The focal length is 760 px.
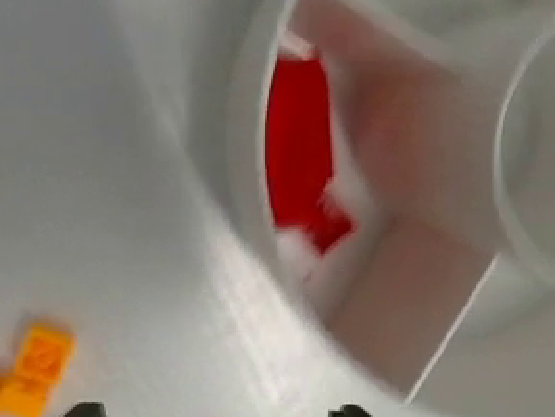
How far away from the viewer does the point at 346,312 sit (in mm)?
243

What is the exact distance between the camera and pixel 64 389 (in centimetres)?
26.1

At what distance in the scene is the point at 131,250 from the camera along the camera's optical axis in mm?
260

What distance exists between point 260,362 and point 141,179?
79 millimetres

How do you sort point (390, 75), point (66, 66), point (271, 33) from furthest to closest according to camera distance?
point (66, 66)
point (390, 75)
point (271, 33)

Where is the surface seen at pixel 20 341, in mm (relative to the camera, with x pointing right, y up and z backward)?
(-90, -46, -256)

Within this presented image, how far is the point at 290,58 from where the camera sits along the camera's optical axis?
21.0 cm

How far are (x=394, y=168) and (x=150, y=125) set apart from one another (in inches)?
3.36

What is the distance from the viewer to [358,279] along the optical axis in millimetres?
249

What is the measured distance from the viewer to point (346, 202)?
0.815 feet

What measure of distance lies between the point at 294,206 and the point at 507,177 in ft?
0.271

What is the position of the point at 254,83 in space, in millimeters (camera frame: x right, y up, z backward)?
(-6, 29, -183)

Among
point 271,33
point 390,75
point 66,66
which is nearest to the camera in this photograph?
point 271,33

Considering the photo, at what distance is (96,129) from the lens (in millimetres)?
253

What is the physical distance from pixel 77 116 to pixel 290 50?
0.078 meters

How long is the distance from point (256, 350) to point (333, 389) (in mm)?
34

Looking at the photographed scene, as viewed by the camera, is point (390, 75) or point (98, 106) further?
point (98, 106)

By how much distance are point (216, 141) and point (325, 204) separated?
0.162ft

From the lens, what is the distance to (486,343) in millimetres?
244

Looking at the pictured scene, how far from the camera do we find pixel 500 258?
18.5 centimetres

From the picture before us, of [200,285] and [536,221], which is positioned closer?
[536,221]

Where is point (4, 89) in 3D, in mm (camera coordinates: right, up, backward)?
(-88, 38, -245)
